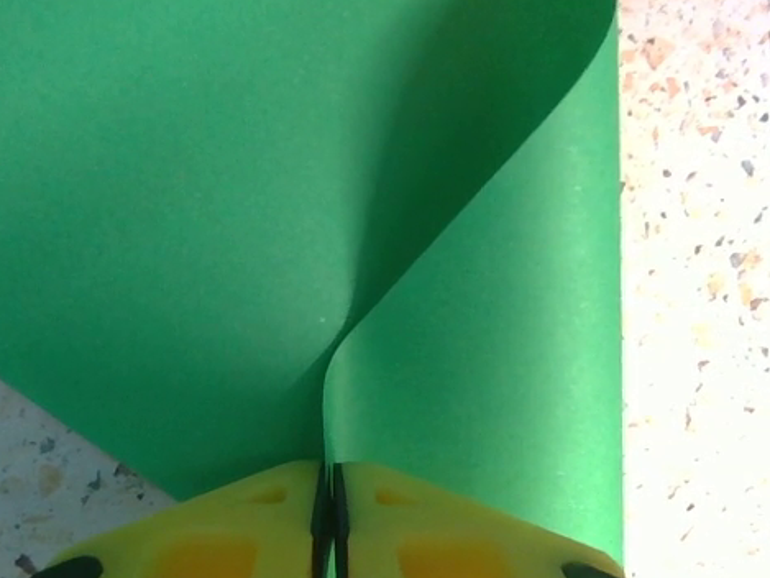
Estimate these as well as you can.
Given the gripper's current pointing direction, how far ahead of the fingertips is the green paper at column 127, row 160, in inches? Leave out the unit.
0.5

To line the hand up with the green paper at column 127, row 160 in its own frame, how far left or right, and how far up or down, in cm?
2.7 left and 4.6 up

